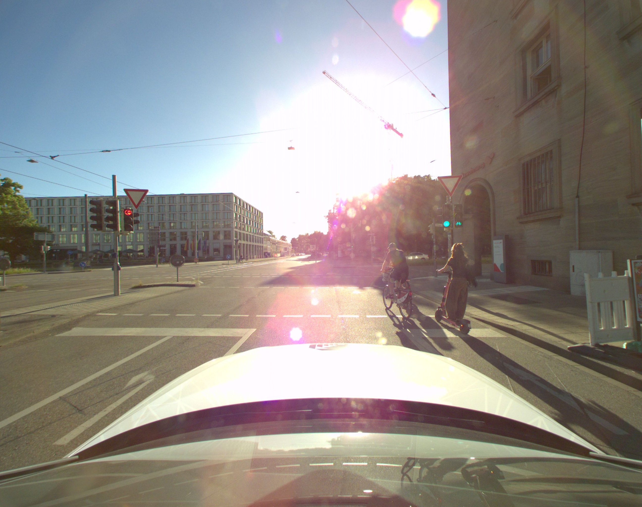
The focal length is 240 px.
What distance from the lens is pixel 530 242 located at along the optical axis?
882 centimetres

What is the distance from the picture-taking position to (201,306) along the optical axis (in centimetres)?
721

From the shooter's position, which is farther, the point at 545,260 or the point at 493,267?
the point at 493,267

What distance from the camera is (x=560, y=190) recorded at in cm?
764

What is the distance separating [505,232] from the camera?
1009 centimetres

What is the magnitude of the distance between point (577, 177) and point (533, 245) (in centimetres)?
251

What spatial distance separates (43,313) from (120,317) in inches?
96.4

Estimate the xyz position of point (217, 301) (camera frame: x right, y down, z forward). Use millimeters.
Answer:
(-3554, 1614, 7895)

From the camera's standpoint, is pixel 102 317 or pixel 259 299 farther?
pixel 259 299

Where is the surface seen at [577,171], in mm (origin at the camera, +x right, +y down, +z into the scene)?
(7478, -2348, 7133)

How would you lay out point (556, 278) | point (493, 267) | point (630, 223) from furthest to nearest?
1. point (493, 267)
2. point (556, 278)
3. point (630, 223)

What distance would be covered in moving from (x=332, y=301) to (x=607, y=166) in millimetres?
8328

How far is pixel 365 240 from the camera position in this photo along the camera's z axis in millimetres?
44016

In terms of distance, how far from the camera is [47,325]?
16.6 ft

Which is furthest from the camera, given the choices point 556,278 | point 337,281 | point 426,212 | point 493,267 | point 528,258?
point 426,212

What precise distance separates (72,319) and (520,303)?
446 inches

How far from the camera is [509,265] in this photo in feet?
31.4

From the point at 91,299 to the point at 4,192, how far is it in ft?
185

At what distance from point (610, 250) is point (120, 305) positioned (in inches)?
544

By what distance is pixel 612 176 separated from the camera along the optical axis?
626 cm

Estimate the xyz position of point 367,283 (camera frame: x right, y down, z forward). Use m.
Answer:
(2.18, 1.62, 12.61)

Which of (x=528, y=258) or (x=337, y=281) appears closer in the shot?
(x=528, y=258)

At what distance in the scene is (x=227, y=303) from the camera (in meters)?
7.47
